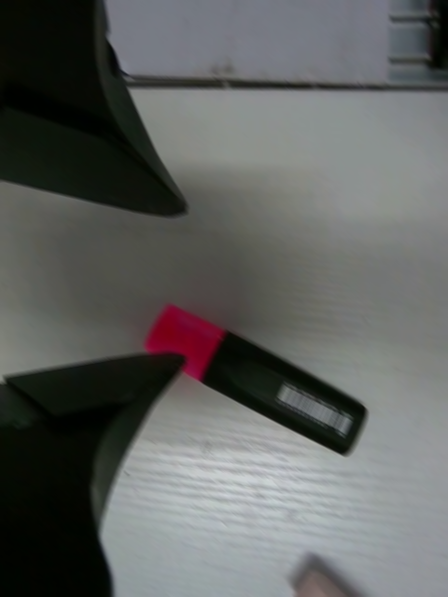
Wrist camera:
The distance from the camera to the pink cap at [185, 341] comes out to 0.17 m.
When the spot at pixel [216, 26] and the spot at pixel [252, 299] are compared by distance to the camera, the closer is the spot at pixel [252, 299].
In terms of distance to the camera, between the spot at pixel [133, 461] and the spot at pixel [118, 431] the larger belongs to the spot at pixel [133, 461].
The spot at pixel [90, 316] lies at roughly 0.20 m from the camera.
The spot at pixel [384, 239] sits 0.19 m from the camera.
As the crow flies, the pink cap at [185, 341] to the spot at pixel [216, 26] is 0.20 m.
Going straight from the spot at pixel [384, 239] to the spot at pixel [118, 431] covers 0.16 m.
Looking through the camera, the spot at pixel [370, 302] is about 0.18 m away.
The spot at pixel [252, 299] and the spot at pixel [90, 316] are 0.09 m apart.
